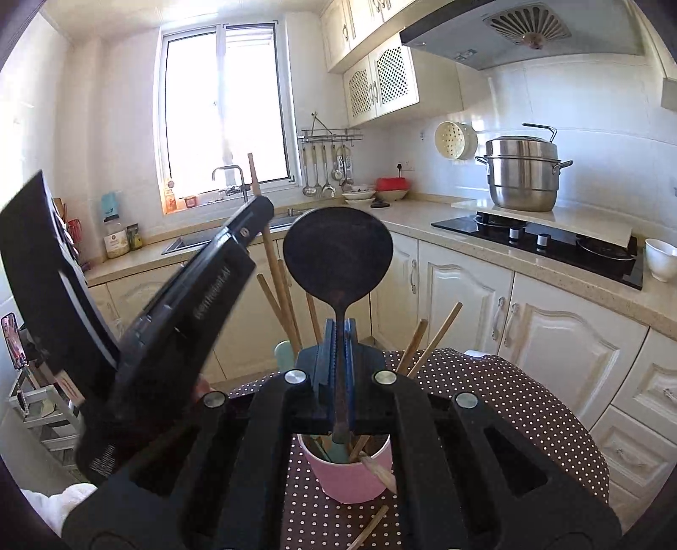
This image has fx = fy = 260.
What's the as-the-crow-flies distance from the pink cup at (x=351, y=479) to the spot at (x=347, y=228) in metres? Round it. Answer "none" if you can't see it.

0.20 m

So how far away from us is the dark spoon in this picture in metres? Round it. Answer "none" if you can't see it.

0.11 m

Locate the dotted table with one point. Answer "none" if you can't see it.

(x=508, y=402)

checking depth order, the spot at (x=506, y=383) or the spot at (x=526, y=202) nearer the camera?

The spot at (x=506, y=383)

